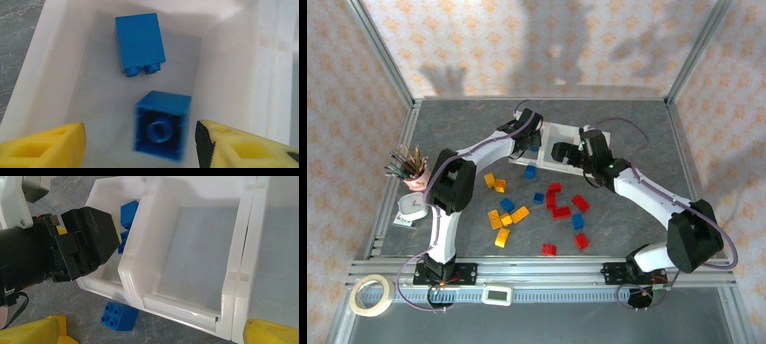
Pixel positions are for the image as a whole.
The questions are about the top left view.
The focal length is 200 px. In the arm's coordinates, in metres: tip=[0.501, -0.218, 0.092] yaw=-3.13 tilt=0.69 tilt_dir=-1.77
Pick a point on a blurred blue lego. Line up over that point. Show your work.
Blurred blue lego: pixel (160, 125)
Spot straight below the gripper: (125, 119)
Offset right in the picture ≈ 0.017 m
Offset up in the picture ≈ 0.000 m
Picture right, in the arm's axes = (cos(yaw), sin(yaw)) = (cos(-3.13), sin(-3.13)) = (-1.000, -0.012)
Picture up, in the arm's axes = (-sin(yaw), cos(yaw)) = (0.012, -1.000)
Move = offset right * picture right + offset up * picture up = 0.017 * (-1.000, -0.012) + 0.000 * (0.012, -1.000) = (-0.017, 0.000) m
Target = tip + move = (0.501, -0.218) + (-0.017, 0.000) = (0.484, -0.218) m
Length of the move = sqrt((-0.017)^2 + 0.000^2) = 0.017 m
Already lined up (within 0.02 m)? 0.017 < 0.02, so yes
